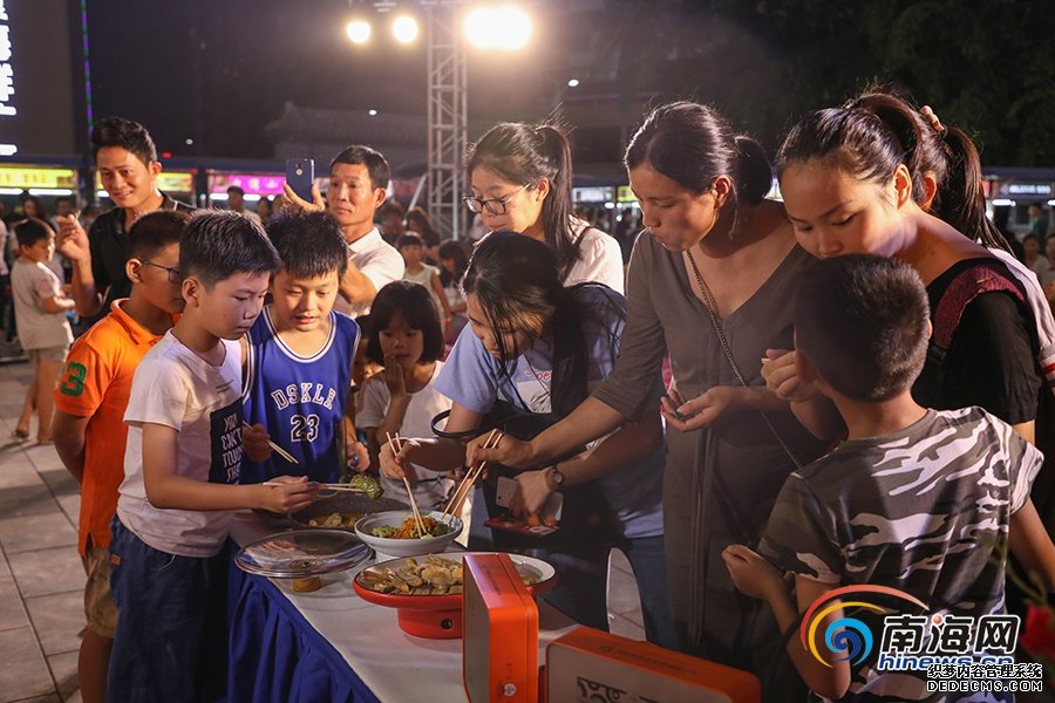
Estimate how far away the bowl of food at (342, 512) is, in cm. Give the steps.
Endpoints: (290, 520), (408, 506)
Real span ≈ 27.3 cm
Span in the image = sqrt((408 - 290)^2 + (520 - 506)^2) = 119 px
Focal length ≈ 890 px
Depth = focal length * real span / span in the image = 890 * 27.3 / 119 = 204.2 cm
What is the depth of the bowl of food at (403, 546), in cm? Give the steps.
Endpoints: (355, 534), (464, 528)
Real span ≈ 21.6 cm
Span in the image = sqrt((464 - 355)^2 + (534 - 528)^2) = 109 px
Depth = focal length * real span / span in the image = 890 * 21.6 / 109 = 176.4 cm
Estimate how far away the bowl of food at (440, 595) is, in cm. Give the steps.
Endpoints: (351, 585), (551, 585)
Real span ≈ 33.4 cm
Span in the image = 551 - 351 = 200 px
Depth = focal length * real span / span in the image = 890 * 33.4 / 200 = 148.6 cm
